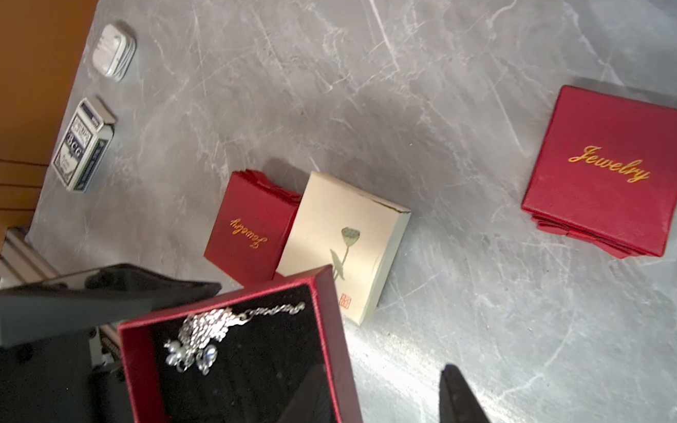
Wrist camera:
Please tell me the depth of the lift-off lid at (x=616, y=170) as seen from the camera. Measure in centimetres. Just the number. 20.0
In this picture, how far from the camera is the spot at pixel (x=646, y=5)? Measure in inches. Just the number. 8.1
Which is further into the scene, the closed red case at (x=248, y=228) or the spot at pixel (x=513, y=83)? closed red case at (x=248, y=228)
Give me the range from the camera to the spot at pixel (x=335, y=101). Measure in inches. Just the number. 13.0
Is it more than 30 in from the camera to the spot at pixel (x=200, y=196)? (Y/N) N
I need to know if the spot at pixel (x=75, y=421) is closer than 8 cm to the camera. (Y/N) N
